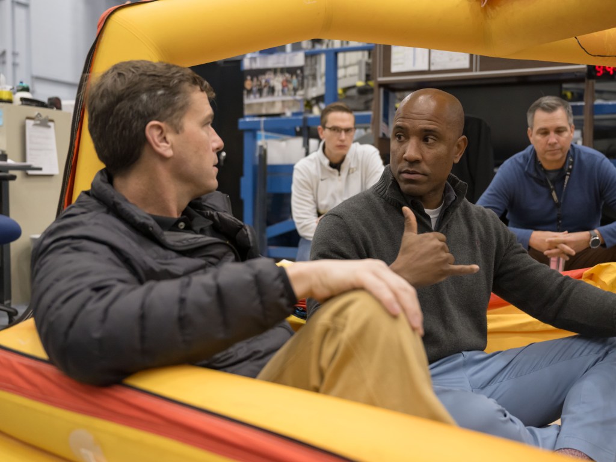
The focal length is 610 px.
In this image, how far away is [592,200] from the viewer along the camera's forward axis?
301cm

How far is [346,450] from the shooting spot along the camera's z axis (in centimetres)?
78

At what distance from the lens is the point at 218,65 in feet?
18.8

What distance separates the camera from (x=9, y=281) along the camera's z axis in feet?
12.6

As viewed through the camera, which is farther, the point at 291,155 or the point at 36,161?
the point at 291,155

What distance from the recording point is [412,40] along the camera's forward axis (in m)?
1.70

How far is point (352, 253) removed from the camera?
1475 millimetres

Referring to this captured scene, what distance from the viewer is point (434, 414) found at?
89cm

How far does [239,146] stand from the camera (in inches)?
227

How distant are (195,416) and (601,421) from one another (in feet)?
3.07

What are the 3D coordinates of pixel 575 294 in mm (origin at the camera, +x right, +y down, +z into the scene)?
(676, 160, 1548)

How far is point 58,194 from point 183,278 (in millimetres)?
3696

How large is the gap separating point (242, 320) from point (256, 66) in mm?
4872

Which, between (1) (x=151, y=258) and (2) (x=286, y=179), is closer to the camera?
(1) (x=151, y=258)

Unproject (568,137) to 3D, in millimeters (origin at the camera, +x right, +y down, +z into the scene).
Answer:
(1252, -449, 2947)

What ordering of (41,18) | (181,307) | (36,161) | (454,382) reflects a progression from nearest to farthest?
(181,307)
(454,382)
(36,161)
(41,18)

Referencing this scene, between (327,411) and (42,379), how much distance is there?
1.66ft

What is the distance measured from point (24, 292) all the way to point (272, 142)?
2375 millimetres

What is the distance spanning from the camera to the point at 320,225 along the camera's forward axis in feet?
5.03

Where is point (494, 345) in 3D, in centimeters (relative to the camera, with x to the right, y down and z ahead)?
(55, 34, 182)

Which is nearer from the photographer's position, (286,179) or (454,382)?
(454,382)

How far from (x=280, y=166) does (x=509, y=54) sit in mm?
3725

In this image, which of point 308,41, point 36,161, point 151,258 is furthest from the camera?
point 308,41
